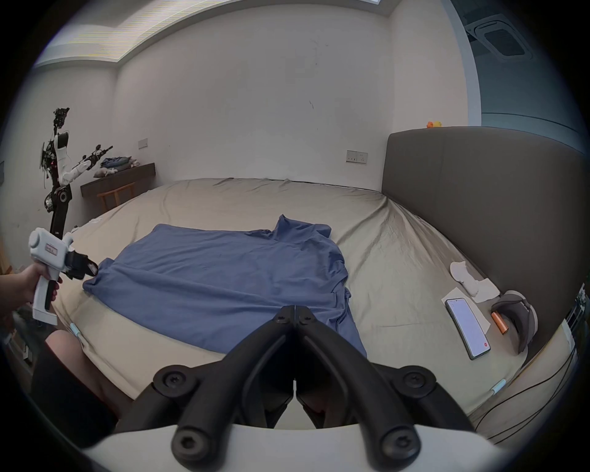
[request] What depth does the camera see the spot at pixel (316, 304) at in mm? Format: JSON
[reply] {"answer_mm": 304}
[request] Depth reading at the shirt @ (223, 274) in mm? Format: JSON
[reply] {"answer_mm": 369}
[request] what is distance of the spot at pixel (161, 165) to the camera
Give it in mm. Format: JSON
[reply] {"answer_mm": 1383}
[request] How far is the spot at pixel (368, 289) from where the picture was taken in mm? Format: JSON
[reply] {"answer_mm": 344}
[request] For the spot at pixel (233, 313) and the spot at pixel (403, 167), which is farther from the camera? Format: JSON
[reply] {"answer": "spot at pixel (403, 167)"}
